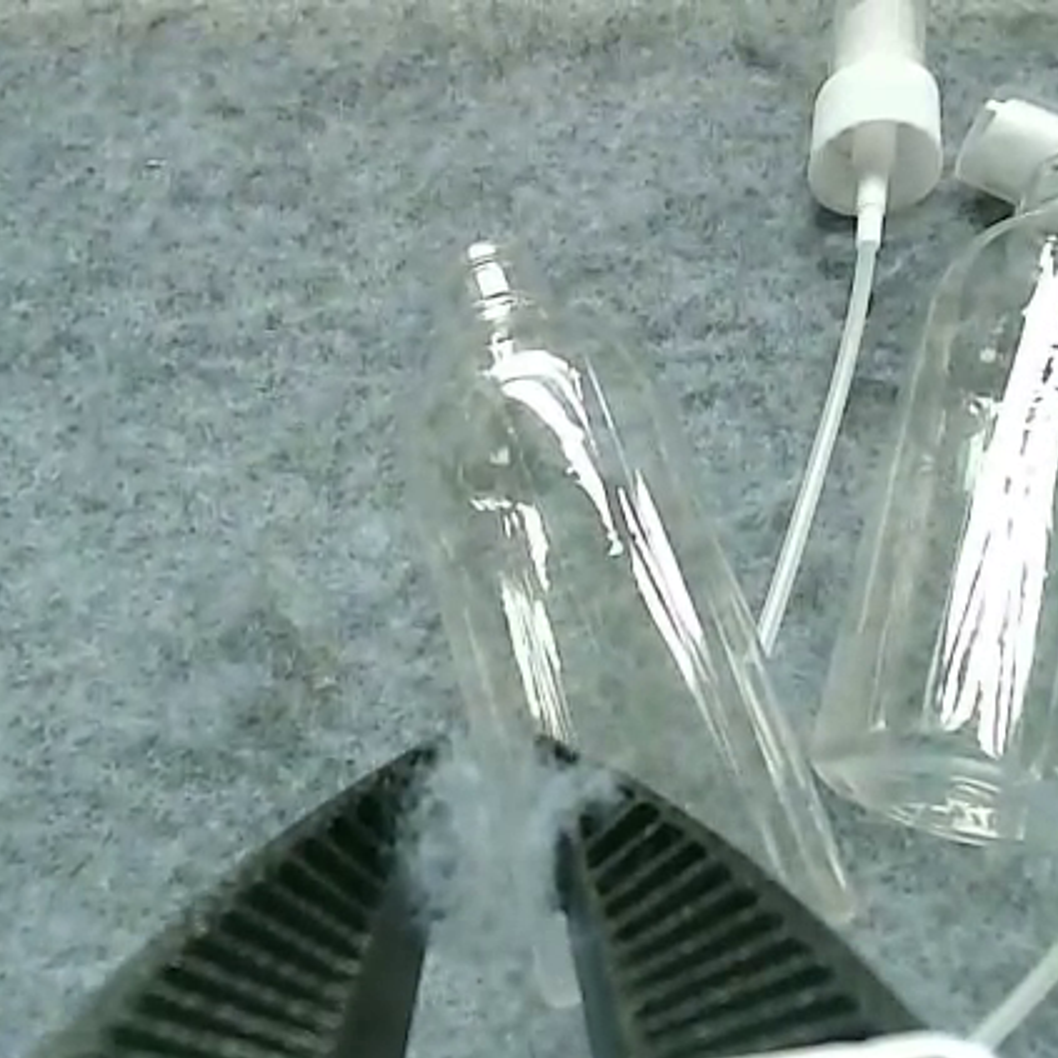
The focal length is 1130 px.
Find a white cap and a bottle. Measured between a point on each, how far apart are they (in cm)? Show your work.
White cap: at (879, 86), depth ≈ 19.8 cm
Bottle: at (989, 686), depth ≈ 15.7 cm
Difference in the image plane ≈ 10.2 cm
Depth difference = 19.8 - 15.7 = 4.1 cm
Straight-line distance = √(difference in the image plane² + depth difference²) = √(10.2² + 4.1²) = 11.0 cm
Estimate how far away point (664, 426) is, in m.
0.196
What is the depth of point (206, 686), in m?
0.179
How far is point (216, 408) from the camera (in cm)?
19.8
